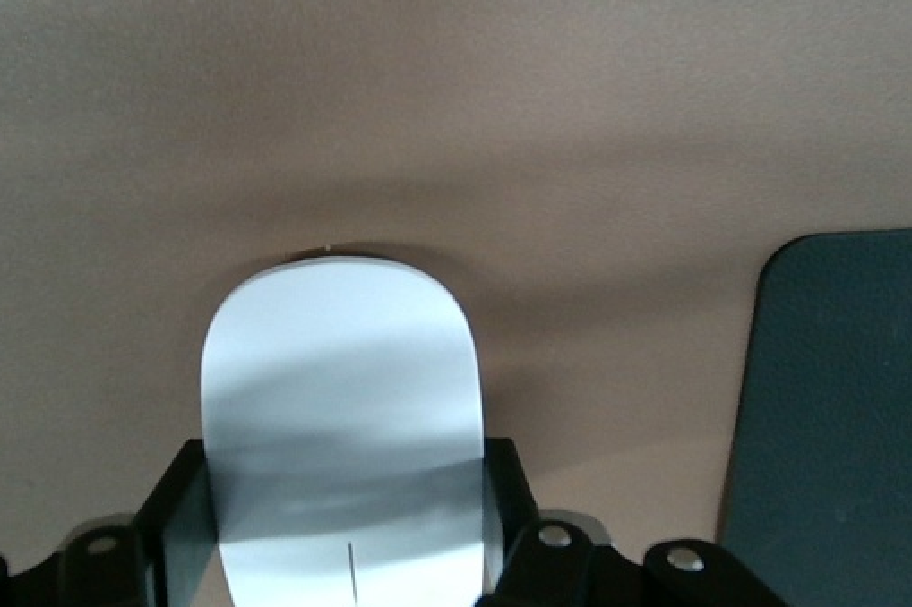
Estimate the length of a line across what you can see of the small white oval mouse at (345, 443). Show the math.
Actual size ~ 5.9 cm
Opposite edges: (205, 443), (482, 443)
Size in pixels = 482 - 205 = 277 px
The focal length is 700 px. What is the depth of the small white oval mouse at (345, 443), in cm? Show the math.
Depth = focal length * actual size / size in pixels = 700 * 5.9 / 277 = 14.9 cm
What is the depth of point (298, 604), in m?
0.157
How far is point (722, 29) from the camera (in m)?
0.134
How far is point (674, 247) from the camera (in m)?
0.150
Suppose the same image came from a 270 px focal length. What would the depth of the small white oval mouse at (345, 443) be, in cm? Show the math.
Depth = focal length * actual size / size in pixels = 270 * 5.9 / 277 = 5.8 cm
